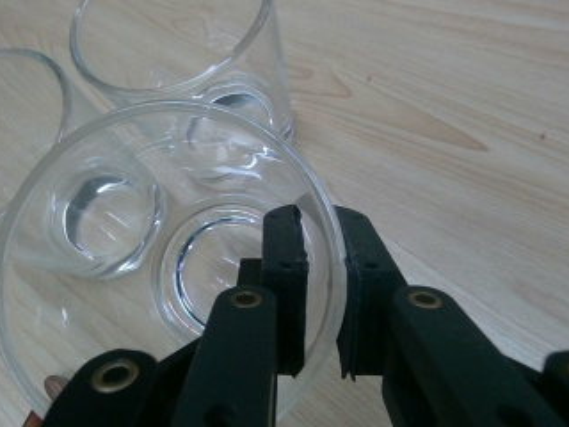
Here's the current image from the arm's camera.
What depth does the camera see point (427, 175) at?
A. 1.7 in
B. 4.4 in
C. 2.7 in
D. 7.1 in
D
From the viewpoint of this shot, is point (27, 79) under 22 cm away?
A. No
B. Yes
B
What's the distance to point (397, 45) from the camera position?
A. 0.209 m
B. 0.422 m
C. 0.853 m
A
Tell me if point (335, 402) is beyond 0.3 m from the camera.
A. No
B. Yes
A
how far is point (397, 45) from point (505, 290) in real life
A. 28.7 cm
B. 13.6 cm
B
